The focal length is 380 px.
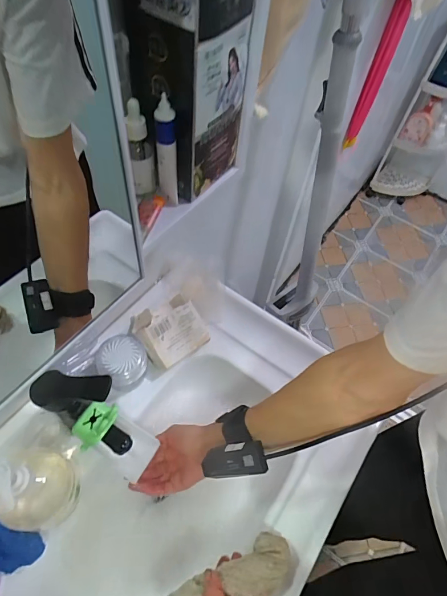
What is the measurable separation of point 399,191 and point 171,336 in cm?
188.9

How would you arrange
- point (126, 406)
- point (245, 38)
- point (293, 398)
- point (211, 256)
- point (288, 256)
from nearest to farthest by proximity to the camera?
point (245, 38)
point (293, 398)
point (126, 406)
point (211, 256)
point (288, 256)

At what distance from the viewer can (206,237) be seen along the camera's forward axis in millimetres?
1012

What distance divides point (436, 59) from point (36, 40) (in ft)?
5.276

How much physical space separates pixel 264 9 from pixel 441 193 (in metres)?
2.038

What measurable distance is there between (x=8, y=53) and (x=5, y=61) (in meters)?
0.011

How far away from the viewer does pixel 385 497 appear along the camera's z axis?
0.683 metres

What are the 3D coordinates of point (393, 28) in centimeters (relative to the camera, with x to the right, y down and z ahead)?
(39.2, -62.2, 87.2)

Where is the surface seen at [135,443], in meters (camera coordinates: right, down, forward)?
(-0.115, 0.191, 0.496)

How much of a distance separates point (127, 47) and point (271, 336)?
43.2 centimetres

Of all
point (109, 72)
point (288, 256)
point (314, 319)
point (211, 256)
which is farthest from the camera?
point (314, 319)

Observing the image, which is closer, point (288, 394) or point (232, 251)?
point (288, 394)

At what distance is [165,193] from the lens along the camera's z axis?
1.331ft

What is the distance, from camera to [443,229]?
191.6 cm

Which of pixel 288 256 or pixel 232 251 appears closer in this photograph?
pixel 232 251

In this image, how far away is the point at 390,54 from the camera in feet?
3.115

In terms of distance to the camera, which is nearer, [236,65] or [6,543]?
[236,65]

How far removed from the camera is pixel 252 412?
452mm

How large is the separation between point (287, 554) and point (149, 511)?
21.6 cm

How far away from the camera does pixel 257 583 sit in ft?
1.318

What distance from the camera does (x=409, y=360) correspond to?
0.310 meters

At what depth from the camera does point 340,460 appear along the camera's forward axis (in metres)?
0.517

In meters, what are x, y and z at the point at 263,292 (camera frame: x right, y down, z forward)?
(0.145, -0.020, 1.368)
